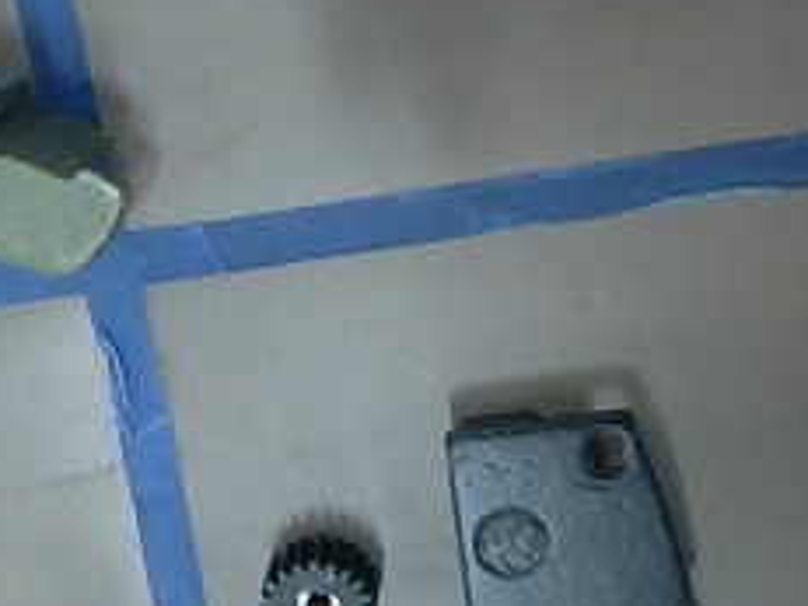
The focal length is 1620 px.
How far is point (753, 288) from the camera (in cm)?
28.8
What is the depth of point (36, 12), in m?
0.276
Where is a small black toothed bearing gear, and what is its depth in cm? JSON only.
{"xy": [323, 579], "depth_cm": 29.2}
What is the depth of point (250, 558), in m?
0.303
